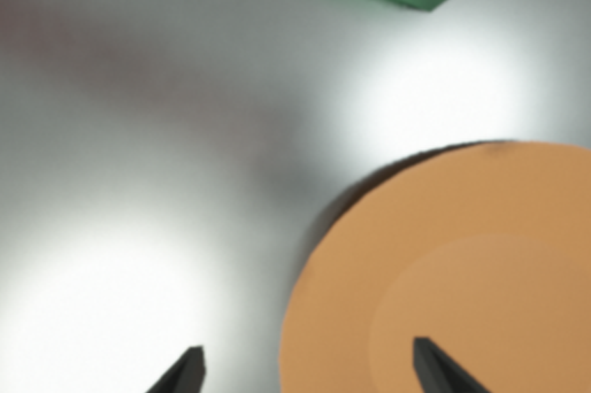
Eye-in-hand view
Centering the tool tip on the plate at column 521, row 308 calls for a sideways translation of 11cm to the right.
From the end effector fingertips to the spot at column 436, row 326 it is 13cm.
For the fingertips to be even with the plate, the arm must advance 10cm.
